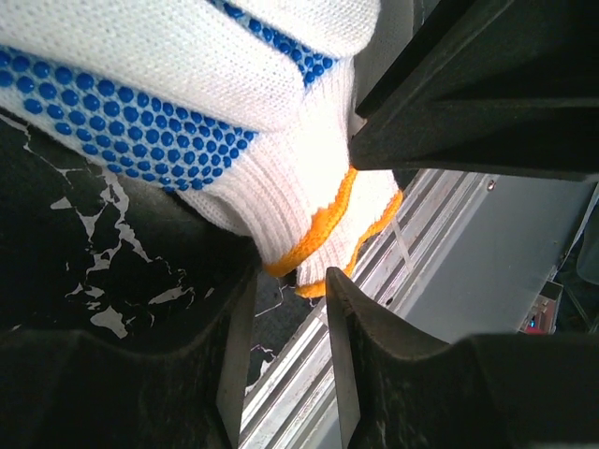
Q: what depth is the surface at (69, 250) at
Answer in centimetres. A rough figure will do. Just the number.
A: 10
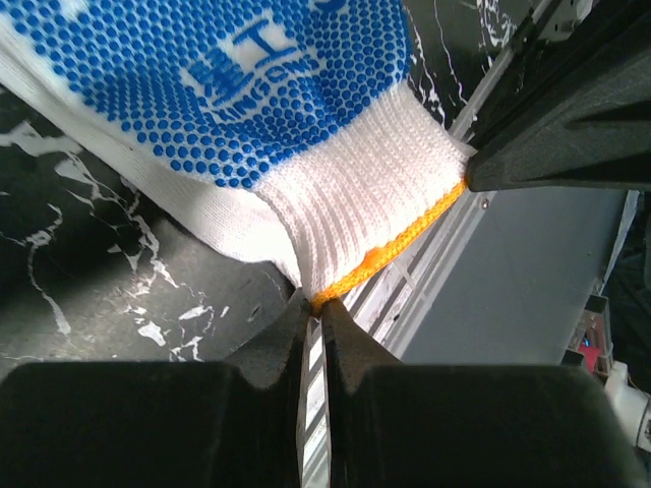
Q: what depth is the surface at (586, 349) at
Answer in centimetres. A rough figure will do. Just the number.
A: 73
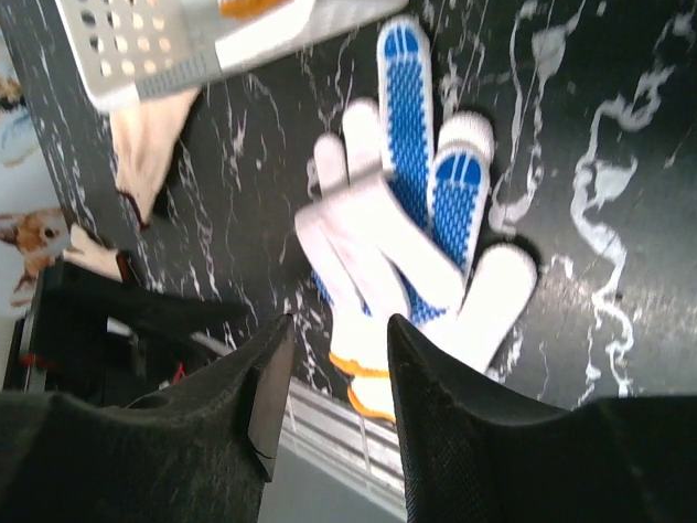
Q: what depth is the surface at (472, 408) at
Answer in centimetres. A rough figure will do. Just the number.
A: 7
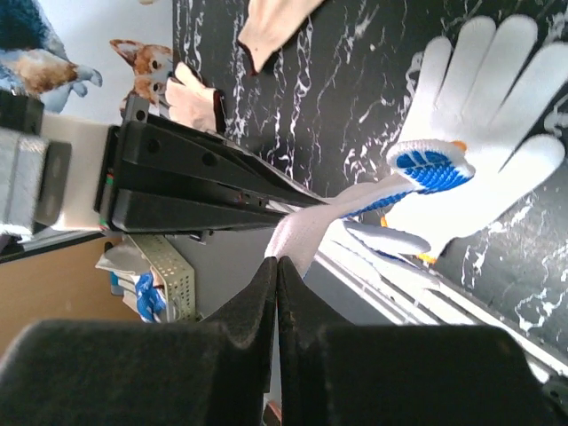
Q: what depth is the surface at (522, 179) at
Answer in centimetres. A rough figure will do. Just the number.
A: 29
